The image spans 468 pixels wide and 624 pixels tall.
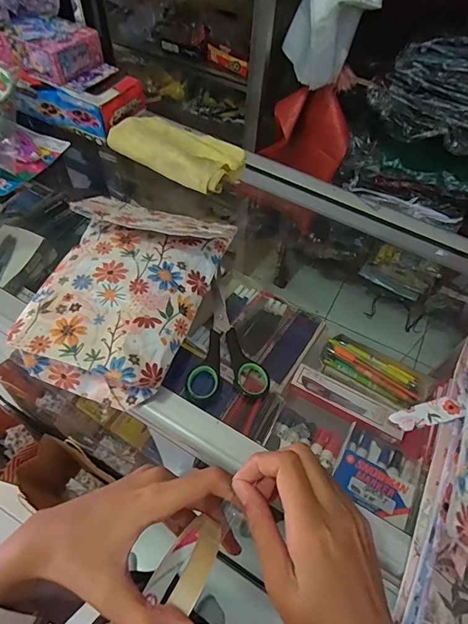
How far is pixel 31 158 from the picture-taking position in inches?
20.18

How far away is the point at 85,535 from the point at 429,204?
1.218 m

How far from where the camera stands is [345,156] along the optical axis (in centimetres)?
117.4

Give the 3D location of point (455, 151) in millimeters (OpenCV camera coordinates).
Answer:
(566, -408, 999)

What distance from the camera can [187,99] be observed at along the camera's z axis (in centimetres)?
145.7

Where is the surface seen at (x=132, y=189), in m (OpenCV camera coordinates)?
(-0.390, -0.470, 1.498)

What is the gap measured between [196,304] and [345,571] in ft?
0.785

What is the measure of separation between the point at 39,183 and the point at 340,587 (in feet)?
2.795

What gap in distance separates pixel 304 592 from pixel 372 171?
1.176 metres

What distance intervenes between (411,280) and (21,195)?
1.240 metres

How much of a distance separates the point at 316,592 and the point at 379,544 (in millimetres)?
119

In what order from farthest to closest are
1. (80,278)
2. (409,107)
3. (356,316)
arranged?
(356,316) > (409,107) > (80,278)

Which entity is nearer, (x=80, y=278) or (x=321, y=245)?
(x=80, y=278)

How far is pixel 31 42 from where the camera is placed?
50.7 cm

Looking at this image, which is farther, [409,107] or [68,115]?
[409,107]

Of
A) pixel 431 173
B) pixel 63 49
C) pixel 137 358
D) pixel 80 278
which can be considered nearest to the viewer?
pixel 137 358

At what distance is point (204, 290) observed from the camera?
384mm

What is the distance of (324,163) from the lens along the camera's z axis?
1.125 meters

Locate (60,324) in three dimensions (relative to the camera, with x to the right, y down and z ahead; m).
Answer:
(-0.140, 0.010, 0.317)

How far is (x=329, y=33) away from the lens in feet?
2.916

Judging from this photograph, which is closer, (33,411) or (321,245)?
(33,411)

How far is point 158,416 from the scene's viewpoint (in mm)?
338

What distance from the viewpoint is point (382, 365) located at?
607mm
